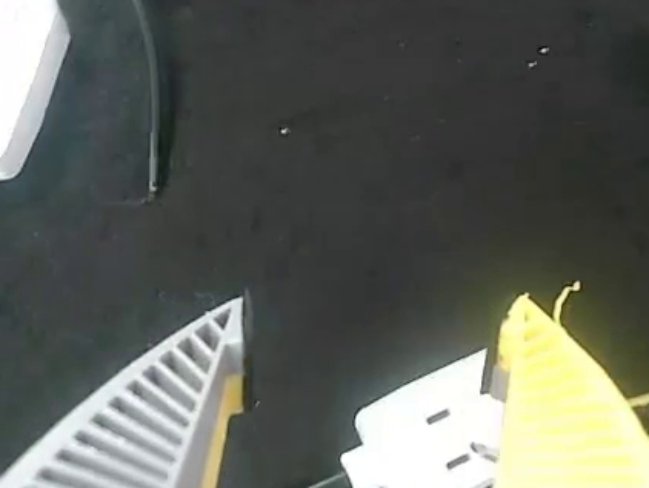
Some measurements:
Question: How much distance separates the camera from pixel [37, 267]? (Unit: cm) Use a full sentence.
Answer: The range from the camera to pixel [37, 267] is 18.8 cm.

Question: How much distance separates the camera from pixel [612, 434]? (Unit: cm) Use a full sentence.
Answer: The range from the camera to pixel [612, 434] is 8.7 cm.

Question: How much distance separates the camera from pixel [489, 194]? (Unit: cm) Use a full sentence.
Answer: The range from the camera to pixel [489, 194] is 21.2 cm.

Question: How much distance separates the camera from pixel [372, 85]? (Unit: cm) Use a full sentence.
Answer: The range from the camera to pixel [372, 85] is 21.5 cm.

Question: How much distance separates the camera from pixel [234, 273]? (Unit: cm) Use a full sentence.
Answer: The range from the camera to pixel [234, 273] is 19.6 cm.

